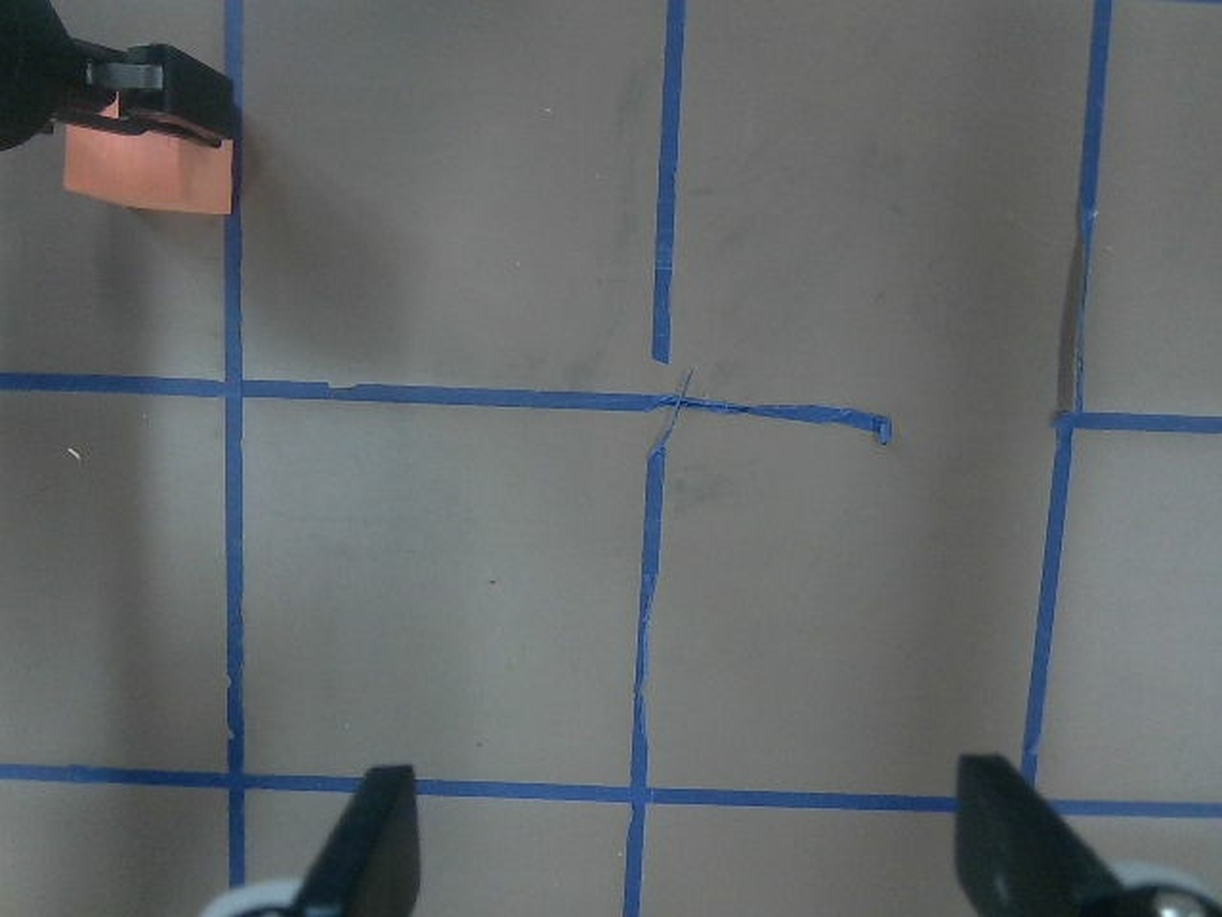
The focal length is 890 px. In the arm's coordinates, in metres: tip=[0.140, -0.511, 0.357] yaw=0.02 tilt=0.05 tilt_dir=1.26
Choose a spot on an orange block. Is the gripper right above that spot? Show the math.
Orange block: pixel (149, 170)
Where the gripper would land: (631, 524)
Offset right in the image: about -0.235 m
Offset up in the image: about 0.192 m
Image right, in the arm's axes = (cos(yaw), sin(yaw)) = (cos(0.02), sin(0.02)) = (1.000, 0.020)
Image up, in the arm's axes = (-sin(yaw), cos(yaw)) = (-0.020, 1.000)
Move = offset right * image right + offset up * image up = -0.235 * (1.000, 0.020) + 0.192 * (-0.020, 1.000) = (-0.239, 0.187) m
New position = tip + move = (0.140, -0.511) + (-0.239, 0.187) = (-0.099, -0.324) m
Length of the move = sqrt((-0.239)^2 + 0.187^2) = 0.303 m
Lined up (within 0.02 m)? 0.303 >= 0.02, so no
